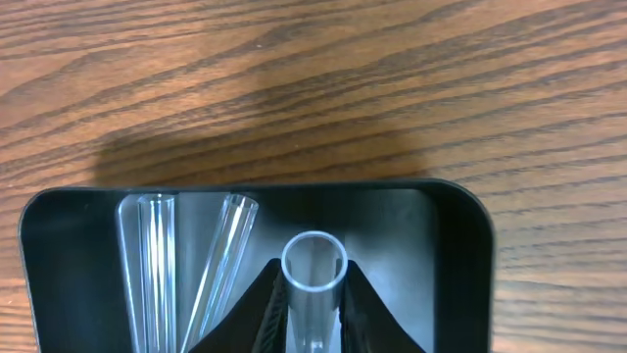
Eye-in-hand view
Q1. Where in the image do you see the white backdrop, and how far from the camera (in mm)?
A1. I'd need a view that shows the white backdrop, and this one doesn't.

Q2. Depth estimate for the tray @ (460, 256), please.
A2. 131 mm

